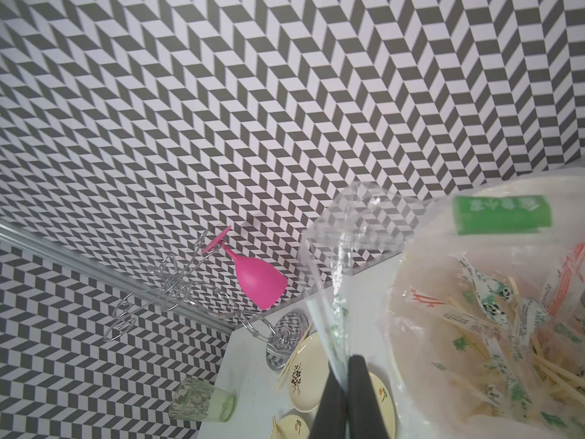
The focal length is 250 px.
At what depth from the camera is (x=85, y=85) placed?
44.2 centimetres

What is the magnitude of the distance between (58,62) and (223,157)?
0.240 m

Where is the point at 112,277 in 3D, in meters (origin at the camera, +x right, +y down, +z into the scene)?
(-0.516, 0.163, 0.814)

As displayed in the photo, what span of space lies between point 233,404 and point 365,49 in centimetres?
79.0

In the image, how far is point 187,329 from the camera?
2.896 ft

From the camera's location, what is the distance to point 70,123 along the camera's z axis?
497 mm

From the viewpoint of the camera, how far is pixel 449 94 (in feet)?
1.032

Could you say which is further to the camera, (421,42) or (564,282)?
(421,42)

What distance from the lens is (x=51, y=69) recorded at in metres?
0.438

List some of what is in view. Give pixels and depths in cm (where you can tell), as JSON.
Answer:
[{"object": "bag", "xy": [534, 322], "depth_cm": 16.0}, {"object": "packaging", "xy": [363, 228]}]

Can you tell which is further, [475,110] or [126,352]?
[126,352]

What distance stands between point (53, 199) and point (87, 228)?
87 millimetres

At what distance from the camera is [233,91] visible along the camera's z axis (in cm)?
39.1

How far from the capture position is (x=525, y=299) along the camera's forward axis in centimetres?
16.6

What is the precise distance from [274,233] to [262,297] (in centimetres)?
13.9

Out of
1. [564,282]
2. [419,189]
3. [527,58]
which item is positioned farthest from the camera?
[419,189]

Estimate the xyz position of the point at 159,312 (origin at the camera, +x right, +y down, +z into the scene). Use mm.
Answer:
(-414, 279, 855)

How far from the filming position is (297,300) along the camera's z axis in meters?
0.711
